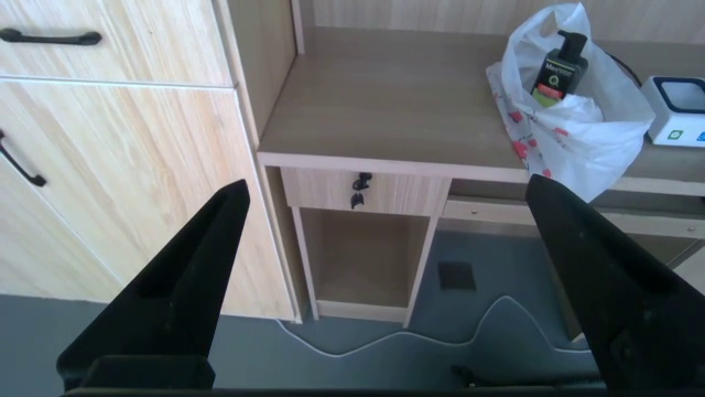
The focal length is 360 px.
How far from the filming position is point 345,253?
1094 mm

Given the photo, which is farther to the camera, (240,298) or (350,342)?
(350,342)

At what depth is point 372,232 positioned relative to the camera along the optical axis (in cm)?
114.0

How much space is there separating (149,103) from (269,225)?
29.4 cm

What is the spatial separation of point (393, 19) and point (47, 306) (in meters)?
1.264

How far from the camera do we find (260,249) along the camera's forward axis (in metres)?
0.762

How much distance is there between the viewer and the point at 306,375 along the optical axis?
3.242 ft

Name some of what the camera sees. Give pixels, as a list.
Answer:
- bag [567,94]

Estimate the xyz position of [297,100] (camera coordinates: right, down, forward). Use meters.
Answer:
(-0.098, -0.189, 0.659)

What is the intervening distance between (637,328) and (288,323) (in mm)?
1077

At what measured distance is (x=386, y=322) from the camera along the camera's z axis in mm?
1081

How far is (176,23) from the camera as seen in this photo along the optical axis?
425 mm

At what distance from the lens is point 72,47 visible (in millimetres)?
455

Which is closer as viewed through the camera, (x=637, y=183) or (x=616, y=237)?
(x=616, y=237)

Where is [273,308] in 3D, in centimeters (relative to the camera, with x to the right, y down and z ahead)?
(-20.6, 27.4, 95.8)

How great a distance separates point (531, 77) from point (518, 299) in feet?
2.419

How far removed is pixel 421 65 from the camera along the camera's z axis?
2.430 feet

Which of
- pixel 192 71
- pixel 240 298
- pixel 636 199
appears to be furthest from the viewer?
pixel 240 298
